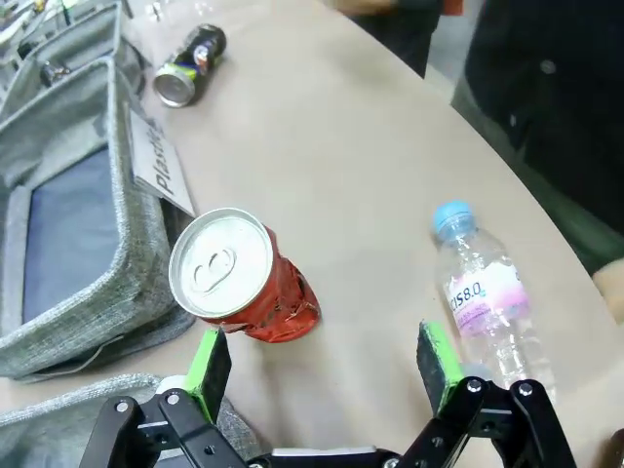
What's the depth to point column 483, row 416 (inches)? 3.5 inches
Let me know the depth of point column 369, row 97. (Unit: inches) 15.3 inches
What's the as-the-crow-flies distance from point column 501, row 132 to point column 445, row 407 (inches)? 14.2 inches
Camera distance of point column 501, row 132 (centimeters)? 35.2 centimeters
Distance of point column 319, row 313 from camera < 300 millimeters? yes
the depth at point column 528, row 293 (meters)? 0.255 meters
